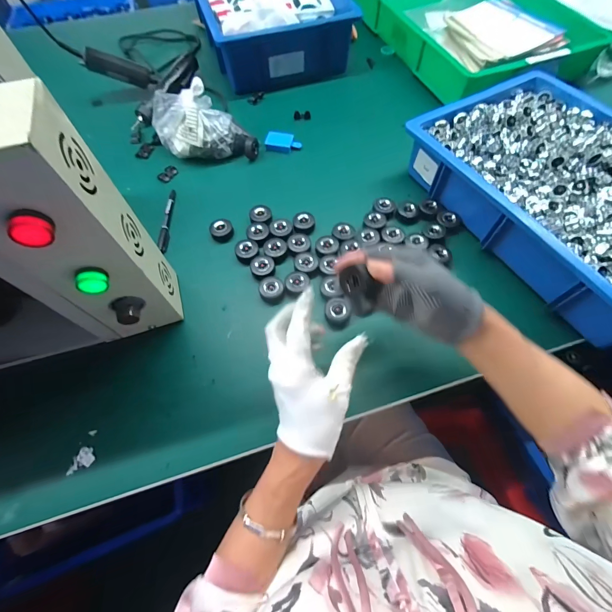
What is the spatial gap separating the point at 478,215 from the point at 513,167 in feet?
0.349

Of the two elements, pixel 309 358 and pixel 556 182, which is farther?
pixel 556 182

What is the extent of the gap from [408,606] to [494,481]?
507mm

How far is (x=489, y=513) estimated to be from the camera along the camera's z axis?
29.7 centimetres

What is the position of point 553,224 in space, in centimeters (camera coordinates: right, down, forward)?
(34.7, -11.4, 43.3)

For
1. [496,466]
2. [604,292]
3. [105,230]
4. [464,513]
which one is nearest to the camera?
[105,230]

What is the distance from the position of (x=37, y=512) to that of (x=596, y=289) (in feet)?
2.201

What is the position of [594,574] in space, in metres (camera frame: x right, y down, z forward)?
(0.195, 0.182, 0.209)

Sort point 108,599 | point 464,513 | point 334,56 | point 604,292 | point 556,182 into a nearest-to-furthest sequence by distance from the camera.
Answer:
point 464,513 → point 604,292 → point 556,182 → point 334,56 → point 108,599

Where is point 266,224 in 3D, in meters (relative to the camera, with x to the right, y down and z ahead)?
(-0.065, -0.134, 0.507)

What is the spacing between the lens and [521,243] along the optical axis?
0.424 meters

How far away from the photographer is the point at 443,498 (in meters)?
0.347

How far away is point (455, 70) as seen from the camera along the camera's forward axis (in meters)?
0.603

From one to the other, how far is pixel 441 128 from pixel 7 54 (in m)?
0.572

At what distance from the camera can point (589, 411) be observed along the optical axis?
310 millimetres

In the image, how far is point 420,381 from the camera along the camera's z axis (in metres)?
0.422

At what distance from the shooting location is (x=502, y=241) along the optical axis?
45.1 cm

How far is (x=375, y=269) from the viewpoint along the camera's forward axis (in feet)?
1.017

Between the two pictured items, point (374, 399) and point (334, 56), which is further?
point (334, 56)

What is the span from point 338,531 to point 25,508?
340mm

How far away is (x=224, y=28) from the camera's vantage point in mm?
598

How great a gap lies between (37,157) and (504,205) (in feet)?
1.622

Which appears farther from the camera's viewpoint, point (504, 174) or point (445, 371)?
point (504, 174)
